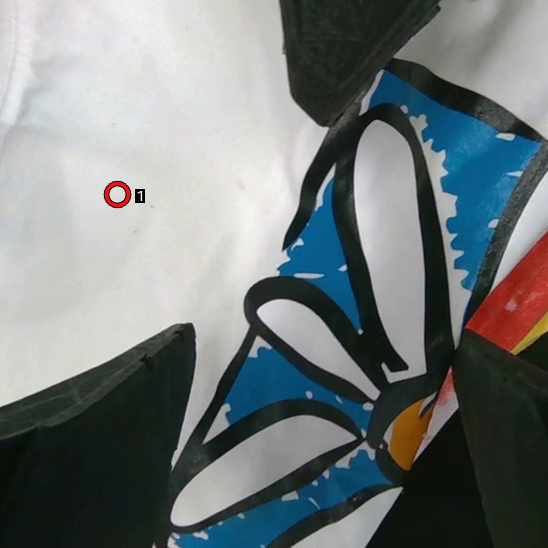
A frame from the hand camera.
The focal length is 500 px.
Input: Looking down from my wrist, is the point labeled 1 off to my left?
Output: Yes
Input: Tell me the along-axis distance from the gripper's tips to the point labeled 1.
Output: Approx. 6.3cm
